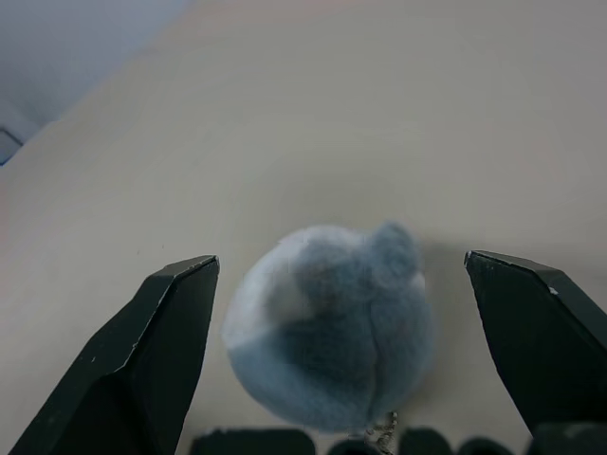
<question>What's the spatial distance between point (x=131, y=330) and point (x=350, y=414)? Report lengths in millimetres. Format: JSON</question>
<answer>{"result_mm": 62}</answer>
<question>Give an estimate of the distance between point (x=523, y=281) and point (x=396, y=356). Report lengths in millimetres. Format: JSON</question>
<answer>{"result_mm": 48}</answer>
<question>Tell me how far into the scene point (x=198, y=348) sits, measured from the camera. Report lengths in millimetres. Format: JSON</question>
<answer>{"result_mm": 87}</answer>
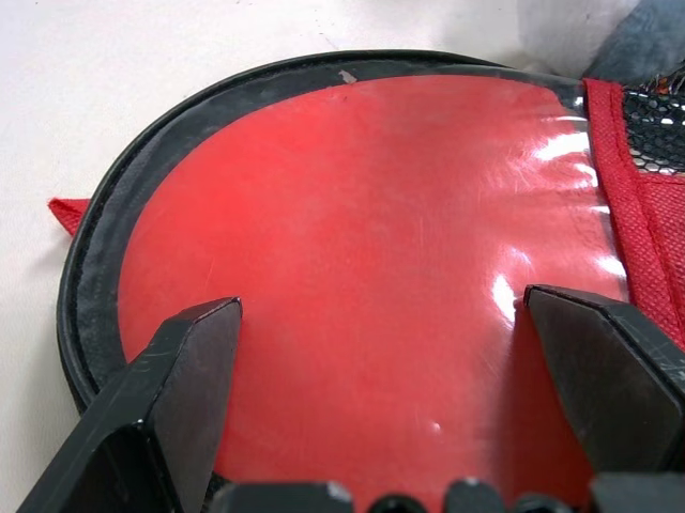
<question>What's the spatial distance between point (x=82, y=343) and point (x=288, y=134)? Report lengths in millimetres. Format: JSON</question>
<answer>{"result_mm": 88}</answer>
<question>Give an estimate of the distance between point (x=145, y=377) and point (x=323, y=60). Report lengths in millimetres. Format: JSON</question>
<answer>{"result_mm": 140}</answer>
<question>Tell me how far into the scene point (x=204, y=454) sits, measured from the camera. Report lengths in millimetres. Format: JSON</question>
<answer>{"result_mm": 74}</answer>
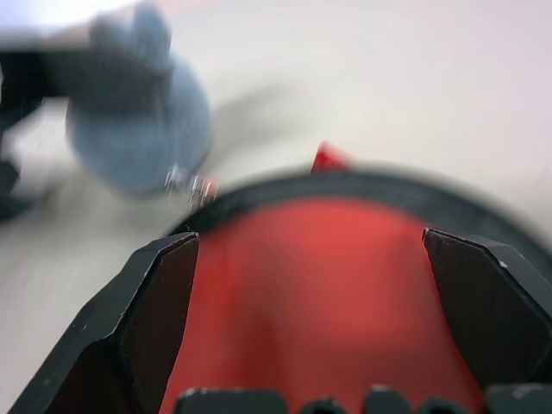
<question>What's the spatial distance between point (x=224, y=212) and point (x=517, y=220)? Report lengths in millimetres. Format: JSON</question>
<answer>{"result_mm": 116}</answer>
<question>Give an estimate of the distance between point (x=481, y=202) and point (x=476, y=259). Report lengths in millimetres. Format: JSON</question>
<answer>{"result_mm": 66}</answer>
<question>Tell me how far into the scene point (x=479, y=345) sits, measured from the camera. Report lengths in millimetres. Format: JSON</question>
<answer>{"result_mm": 76}</answer>
